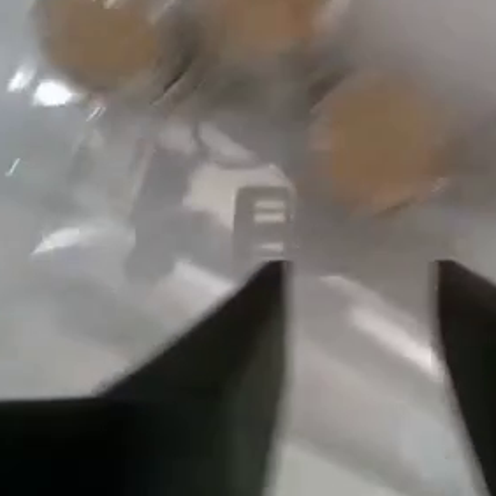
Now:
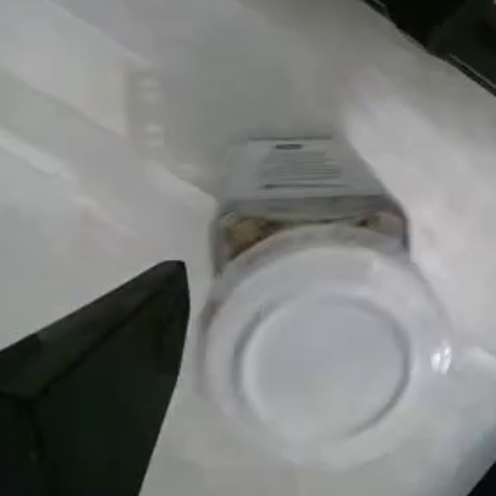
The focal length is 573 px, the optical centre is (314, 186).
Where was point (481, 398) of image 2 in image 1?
out of view
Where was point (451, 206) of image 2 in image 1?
out of view
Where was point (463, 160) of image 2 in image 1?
out of view
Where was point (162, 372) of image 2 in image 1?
on the gripper
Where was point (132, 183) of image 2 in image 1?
out of view
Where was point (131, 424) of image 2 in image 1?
on the gripper
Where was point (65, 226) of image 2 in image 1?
out of view
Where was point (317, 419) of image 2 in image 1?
out of view
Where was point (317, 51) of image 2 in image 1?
out of view
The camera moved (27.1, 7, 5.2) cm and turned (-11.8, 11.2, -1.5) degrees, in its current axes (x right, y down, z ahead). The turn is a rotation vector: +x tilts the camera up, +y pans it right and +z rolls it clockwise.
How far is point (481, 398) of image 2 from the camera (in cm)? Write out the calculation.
Match in image 1: out of view, so can't triangulate
Depth by eye ~ 24.2 cm
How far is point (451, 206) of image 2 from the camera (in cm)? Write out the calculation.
Match in image 1: out of view, so can't triangulate
Depth by eye ~ 21.7 cm
